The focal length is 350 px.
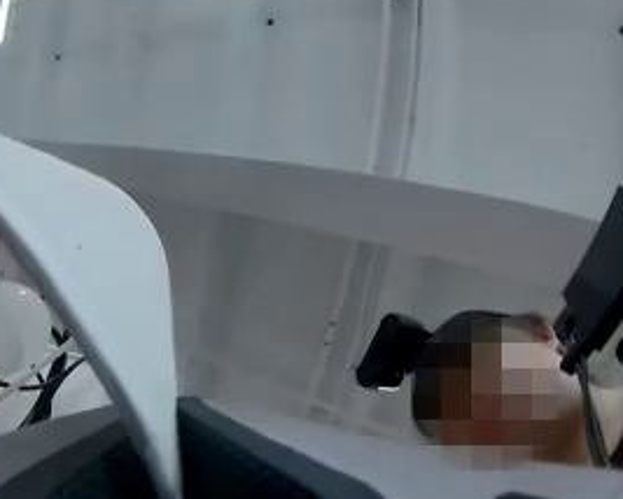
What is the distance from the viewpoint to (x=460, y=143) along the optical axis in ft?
7.36

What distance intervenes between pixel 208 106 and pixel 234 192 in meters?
1.80

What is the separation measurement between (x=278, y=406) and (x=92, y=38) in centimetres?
414.3

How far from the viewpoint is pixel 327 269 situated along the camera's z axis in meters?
2.58

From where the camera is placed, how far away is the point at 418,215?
1.21m

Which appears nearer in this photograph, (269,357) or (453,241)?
(453,241)

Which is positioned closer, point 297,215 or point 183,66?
point 297,215

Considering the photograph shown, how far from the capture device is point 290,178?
4.203ft

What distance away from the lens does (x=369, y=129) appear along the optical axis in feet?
7.87

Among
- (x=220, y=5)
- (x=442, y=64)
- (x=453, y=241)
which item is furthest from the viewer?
(x=220, y=5)

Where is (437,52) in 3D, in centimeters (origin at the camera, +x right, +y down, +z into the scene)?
(88.1, -121.7, 221.4)

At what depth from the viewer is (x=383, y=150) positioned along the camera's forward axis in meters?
2.36

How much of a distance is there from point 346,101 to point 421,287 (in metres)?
1.33

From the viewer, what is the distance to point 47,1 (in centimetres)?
281.7

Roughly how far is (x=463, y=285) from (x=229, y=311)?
1691mm

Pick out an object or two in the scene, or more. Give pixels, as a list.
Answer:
- thin white shade wall (38, 194)

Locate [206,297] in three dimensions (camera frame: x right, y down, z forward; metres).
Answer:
(-0.850, 0.411, 2.871)

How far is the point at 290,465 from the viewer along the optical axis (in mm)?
79
